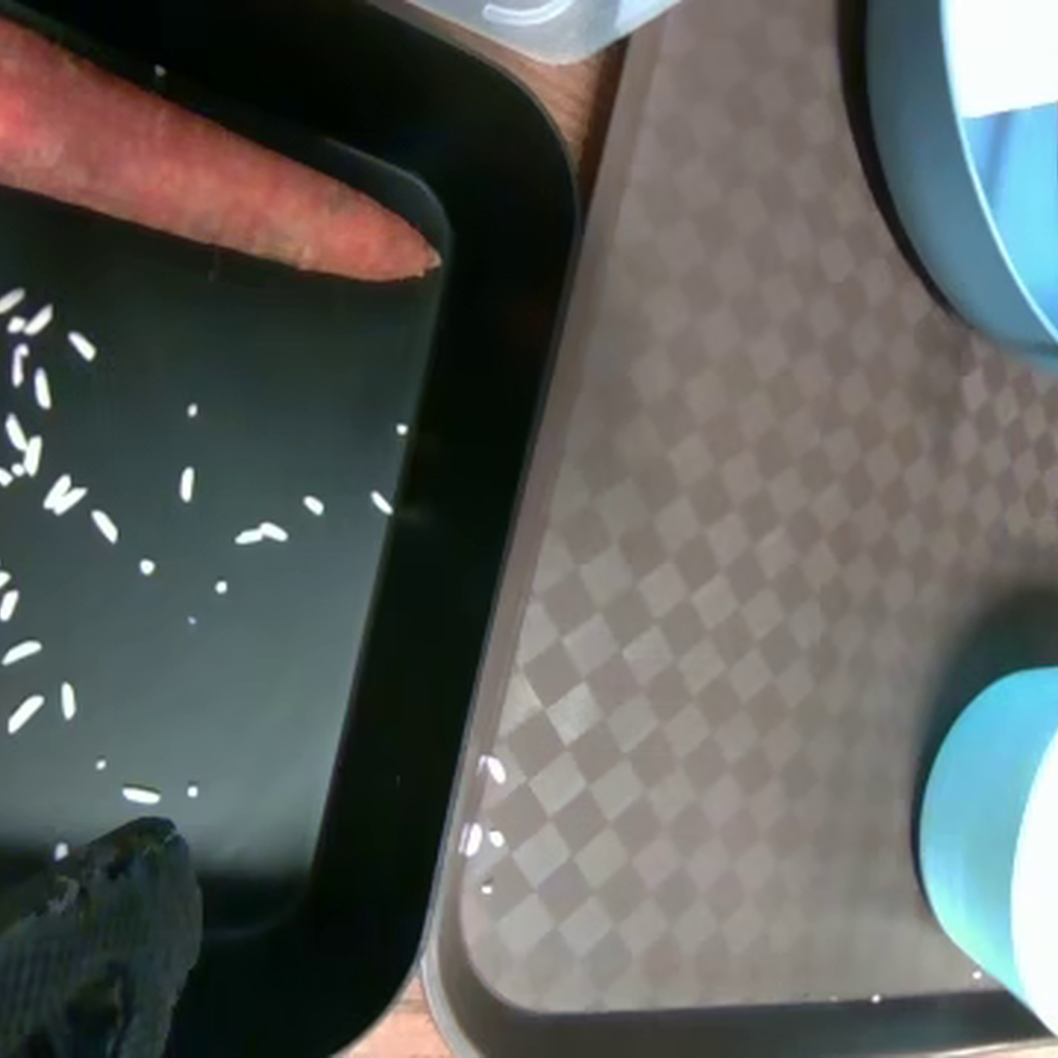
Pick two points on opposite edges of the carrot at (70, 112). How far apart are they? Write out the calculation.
True size: about 2.2 cm
Edge pixels: (46, 194), (86, 62)
Apparent size = sqrt((86 - 46)^2 + (194 - 62)^2) = 138 px
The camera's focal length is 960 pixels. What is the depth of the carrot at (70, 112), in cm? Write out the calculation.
Depth = focal length * true size / apparent size = 960 * 2.2 / 138 = 15.3 cm
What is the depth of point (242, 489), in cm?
18.8
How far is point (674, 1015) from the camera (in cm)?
25.6
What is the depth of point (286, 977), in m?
0.181
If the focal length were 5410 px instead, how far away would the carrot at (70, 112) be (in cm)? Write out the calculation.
Depth = focal length * true size / apparent size = 5410 * 2.2 / 138 = 86.2 cm
